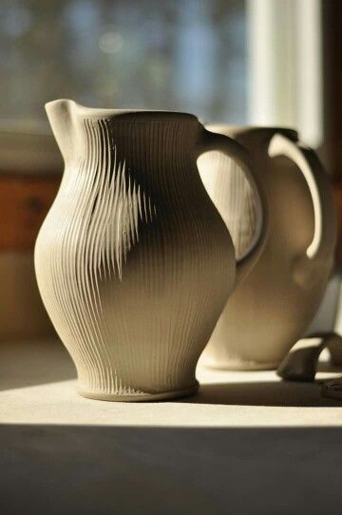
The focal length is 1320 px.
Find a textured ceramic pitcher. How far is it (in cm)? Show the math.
Pixel: (135, 248)
Edge pixels: (132, 111), (138, 399)
Span in pixels = √((138 - 132)² + (399 - 111)²) = 288 px
Actual span ≈ 21.1 cm
Depth = focal length · actual span / span in pixels = 1320 · 21.1 / 288 = 96.7 cm
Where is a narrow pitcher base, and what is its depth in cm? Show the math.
Pixel: (139, 395)
Edge pixels: (80, 394), (196, 391)
Span in pixels = √((196 - 80)² + (394 - 391)²) = 116 px
Actual span ≈ 8.7 cm
Depth = focal length · actual span / span in pixels = 1320 · 8.7 / 116 = 99.0 cm
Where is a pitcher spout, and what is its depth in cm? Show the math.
Pixel: (62, 124)
Edge pixels: (58, 100), (67, 160)
Span in pixels = √((67 - 58)² + (160 - 100)²) = 61 px
Actual span ≈ 4.6 cm
Depth = focal length · actual span / span in pixels = 1320 · 4.6 / 61 = 99.5 cm
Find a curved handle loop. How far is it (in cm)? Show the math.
Pixel: (256, 188)
Edge pixels: (223, 135), (256, 260)
Span in pixels = √((256 - 223)² + (260 - 135)²) = 129 px
Actual span ≈ 10.0 cm
Depth = focal length · actual span / span in pixels = 1320 · 10.0 / 129 = 102.3 cm
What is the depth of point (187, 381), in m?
1.002
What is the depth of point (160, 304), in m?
0.949
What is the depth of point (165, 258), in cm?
94.7
